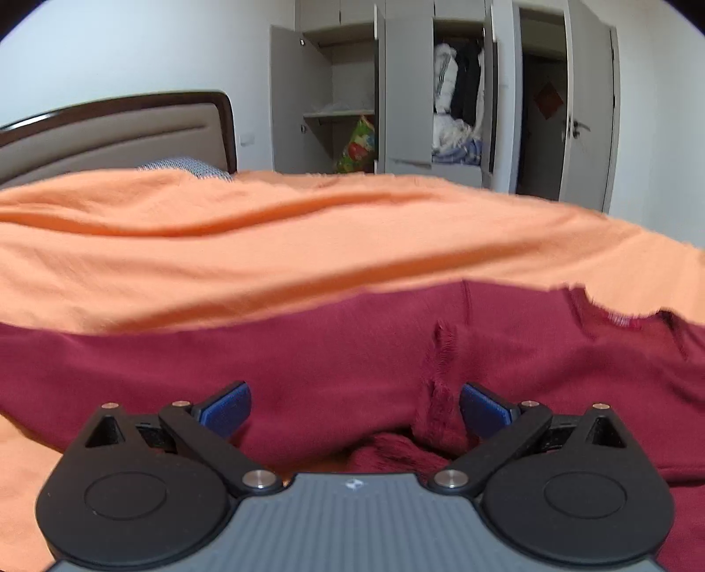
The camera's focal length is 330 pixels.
<question>At which pixel can you see an orange bedspread, and how far away, in metres?</question>
<answer><309, 247>, 0.36 m</answer>
<question>What's the 3D distance the spot at <301, 221> to the spot at <489, 170> (metres)? Digits only.</question>
<answer>2.42</answer>
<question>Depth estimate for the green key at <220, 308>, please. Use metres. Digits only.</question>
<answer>Green key not found.</answer>
<question>How far is the wardrobe at <397, 101> from where the picture was taken (metres)? Digits only.</question>
<answer>2.36</answer>
